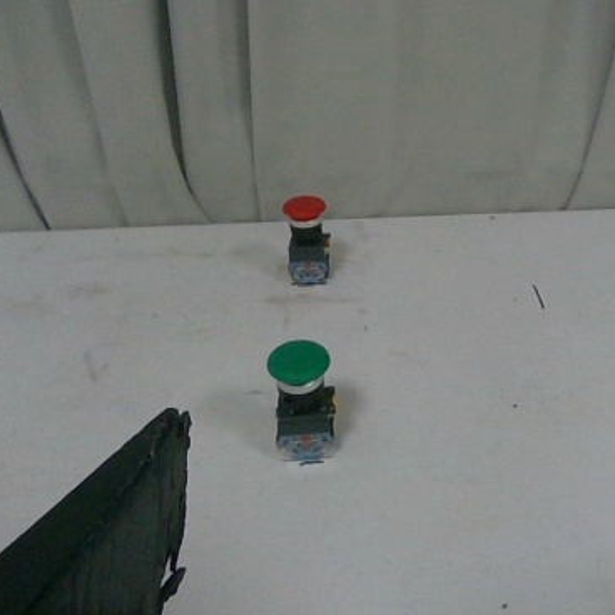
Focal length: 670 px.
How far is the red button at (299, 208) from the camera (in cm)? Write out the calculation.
Real span ≈ 3.7 cm
Opposite edges: (283, 208), (325, 208)
Span in pixels = 325 - 283 = 42 px
Depth = focal length * real span / span in pixels = 670 * 3.7 / 42 = 59.0 cm
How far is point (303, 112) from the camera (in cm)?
63.8
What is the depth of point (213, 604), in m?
0.355
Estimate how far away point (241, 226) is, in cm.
71.4
